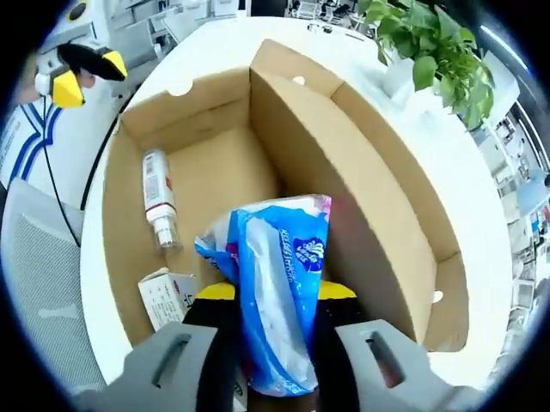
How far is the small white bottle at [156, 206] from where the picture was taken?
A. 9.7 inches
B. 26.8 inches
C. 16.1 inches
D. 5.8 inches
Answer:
D.
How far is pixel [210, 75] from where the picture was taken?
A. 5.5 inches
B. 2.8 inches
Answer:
A.
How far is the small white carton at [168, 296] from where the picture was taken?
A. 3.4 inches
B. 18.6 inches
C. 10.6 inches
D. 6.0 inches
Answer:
A.
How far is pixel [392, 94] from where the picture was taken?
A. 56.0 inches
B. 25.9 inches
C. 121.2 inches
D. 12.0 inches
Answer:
D.
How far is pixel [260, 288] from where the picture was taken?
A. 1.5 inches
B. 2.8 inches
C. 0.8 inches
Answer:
B.
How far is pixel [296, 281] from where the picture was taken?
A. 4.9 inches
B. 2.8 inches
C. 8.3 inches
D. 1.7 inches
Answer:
B.
